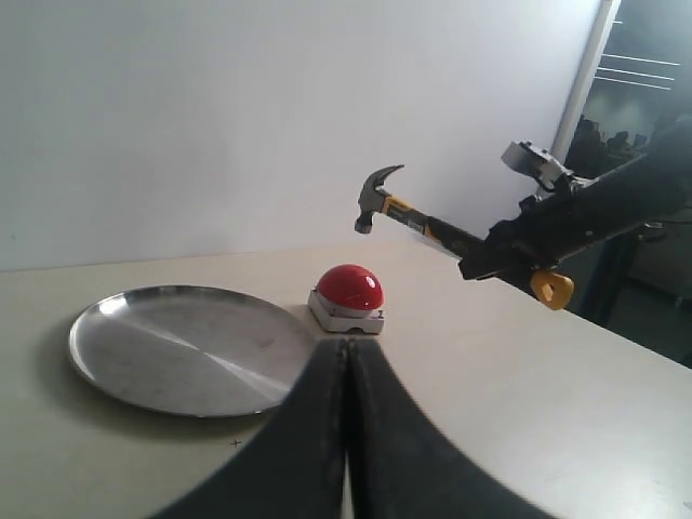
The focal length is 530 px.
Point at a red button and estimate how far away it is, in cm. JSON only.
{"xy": [351, 287], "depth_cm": 68.9}
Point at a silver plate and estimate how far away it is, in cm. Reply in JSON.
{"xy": [178, 350], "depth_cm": 56.4}
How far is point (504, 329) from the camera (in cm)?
83.3
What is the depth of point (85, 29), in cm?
62.0
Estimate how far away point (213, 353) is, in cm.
57.5
